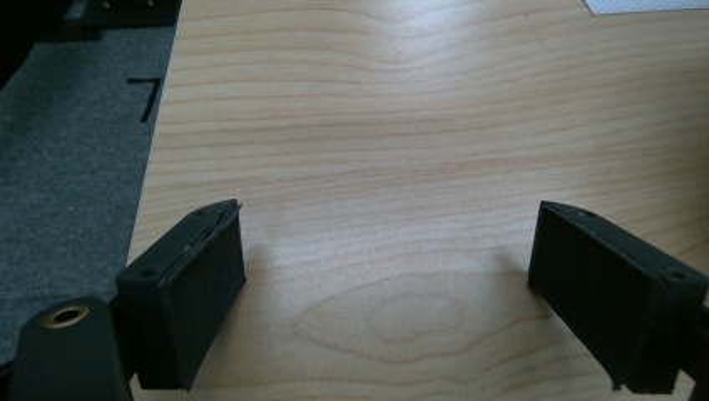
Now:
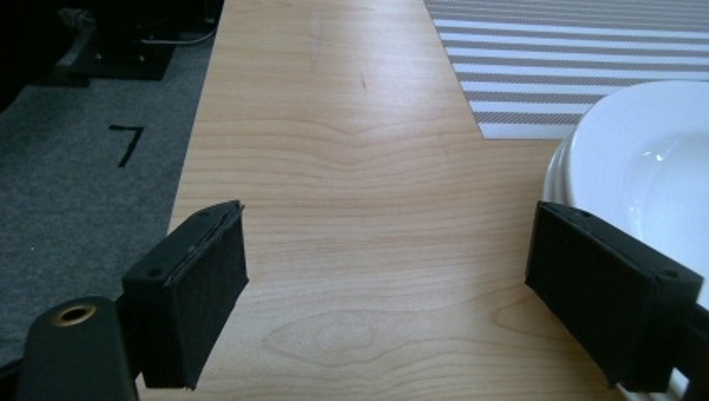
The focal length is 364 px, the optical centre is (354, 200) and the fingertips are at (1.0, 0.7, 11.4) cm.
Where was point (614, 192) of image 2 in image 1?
out of view
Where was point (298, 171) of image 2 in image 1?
[326, 76]
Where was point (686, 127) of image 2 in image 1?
out of view
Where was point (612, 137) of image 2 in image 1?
out of view
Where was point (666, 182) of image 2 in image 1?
out of view
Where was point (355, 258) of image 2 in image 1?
[420, 195]
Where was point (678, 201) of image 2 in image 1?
out of view
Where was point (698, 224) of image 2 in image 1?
out of view
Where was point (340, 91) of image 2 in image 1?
out of view
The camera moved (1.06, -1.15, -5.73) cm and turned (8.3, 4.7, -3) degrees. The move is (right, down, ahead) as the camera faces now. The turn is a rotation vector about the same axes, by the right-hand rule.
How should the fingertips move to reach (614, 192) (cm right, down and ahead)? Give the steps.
Match in image 1: out of view, so can't triangulate
Depth ≈ 14.6 cm
Right of the camera = (x - centre x) * depth / focal length = (614 - 354) * 14.6 / 364 = 10.4 cm
Down from the camera = (y - centre y) * depth / focal length = (192 - 200) * 14.6 / 364 = -0.3 cm
Offset = (right, down, depth) - fingertips = (10.4, -0.3, 14.6) - (1.0, 0.7, 11.4) = (9.4, -1.0, 3.2) cm
Between the fingers? no
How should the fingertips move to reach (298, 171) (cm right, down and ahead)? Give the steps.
Match in image 1: (326, 76)
Lens distortion: small
Corrected for the turn = (326, 76) rotated by (-8.3, -4.7, 3) degrees = (302, 130)
Disparity in y = 130 - 171 = -41 px
Pixels from centre = 130 - 200 = -70 px
Depth = (focal length * move down - pixels from centre * move ahead) / disparity = (364 * (-1.15) - (-70) * (-5.73)) / (-41) = (-418.6 - 401.1) / (-41) = -819.7 / (-41) = 20.0 cm
Right of the camera = (x - centre x) * depth / focal length = (298 - 354) * 20.0 / 364 = -3.1 cm
Down from the camera = (y - centre y) * depth / focal length = (171 - 200) * 20.0 / 364 = -1.6 cm
Offset = (right, down, depth) - fingertips = (-3.1, -1.6, 20.0) - (1.0, 0.7, 11.4) = (-4.1, -2.3, 8.6) cm
Between the fingers? no
